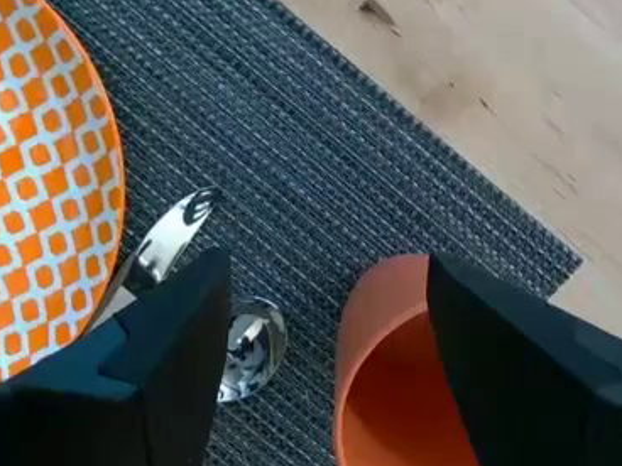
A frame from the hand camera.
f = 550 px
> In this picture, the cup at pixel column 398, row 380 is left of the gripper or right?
right
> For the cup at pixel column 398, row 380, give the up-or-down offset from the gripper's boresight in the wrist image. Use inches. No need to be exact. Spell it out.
four inches down
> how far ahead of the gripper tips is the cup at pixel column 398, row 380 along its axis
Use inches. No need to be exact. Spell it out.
four inches
